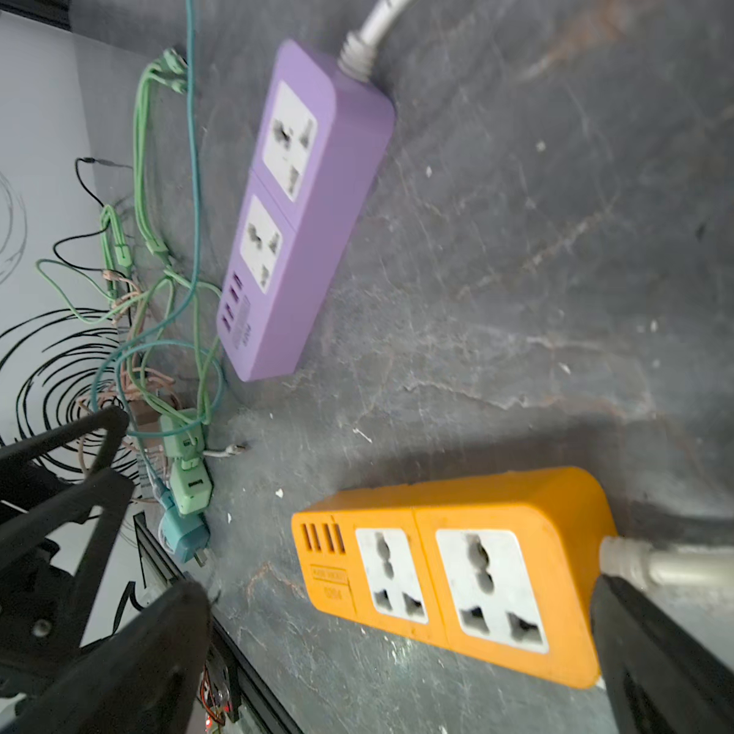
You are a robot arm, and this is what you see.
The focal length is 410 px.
Cropping slivers off the image's lower edge, which object is lost sooner, the purple power strip at (x=327, y=126) or the orange power strip at (x=462, y=564)?
the orange power strip
Suppose a gust pushed the purple power strip at (x=327, y=126) leftward in the camera's view. Would that bring it nearer to the orange power strip at (x=462, y=564) side to side?
no
A curtain drawn sideways across the camera's view hides the orange power strip at (x=462, y=564) sooner than the purple power strip at (x=327, y=126). Was it drawn from the right or left?
right
For a loop over y counting up from 0 in top-left-origin pixel coordinates, which is reached first, the orange power strip at (x=462, y=564) or the purple power strip at (x=327, y=126)?
the purple power strip
